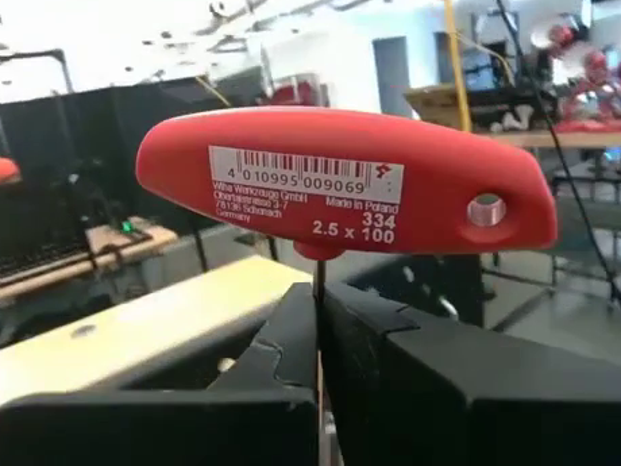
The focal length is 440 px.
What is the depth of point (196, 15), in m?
3.611
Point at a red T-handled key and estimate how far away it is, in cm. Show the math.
Location: (338, 180)
Edges: (346, 111), (346, 249)
Apparent span = 249 - 111 = 138 px
Real span ≈ 2.9 cm
Depth = focal length * real span / apparent span = 440 * 2.9 / 138 = 9.2 cm
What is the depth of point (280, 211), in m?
0.094
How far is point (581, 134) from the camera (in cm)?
171.5
